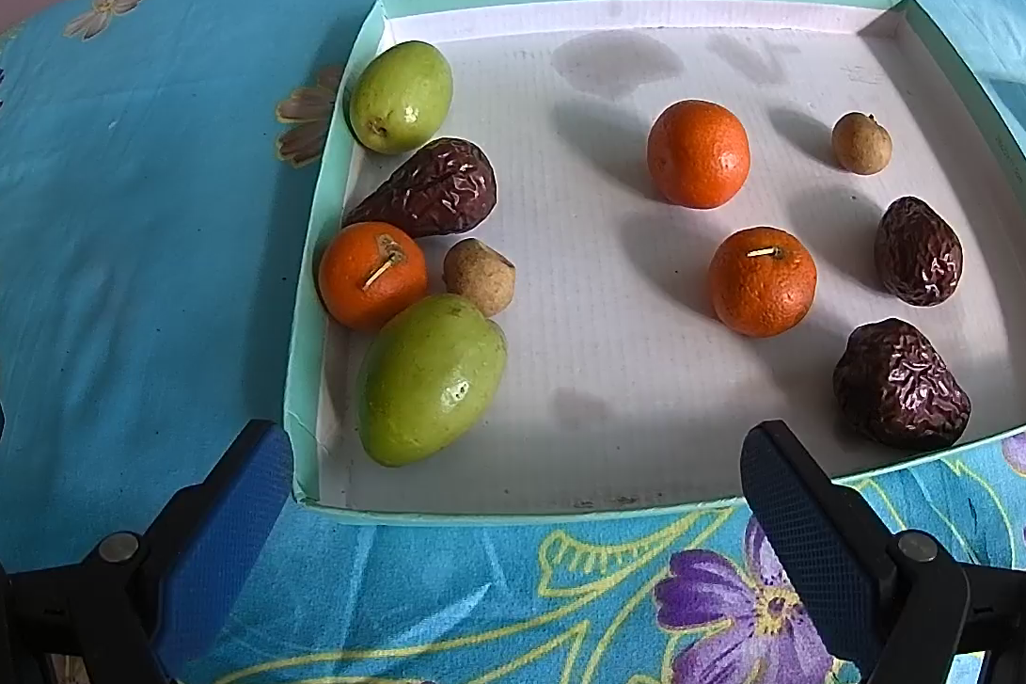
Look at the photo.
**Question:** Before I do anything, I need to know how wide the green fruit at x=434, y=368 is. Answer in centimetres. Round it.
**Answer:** ~5 centimetres

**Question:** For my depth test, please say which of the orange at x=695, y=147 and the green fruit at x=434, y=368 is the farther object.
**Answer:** The orange

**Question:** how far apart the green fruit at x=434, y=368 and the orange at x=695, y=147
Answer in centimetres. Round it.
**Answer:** ~11 centimetres

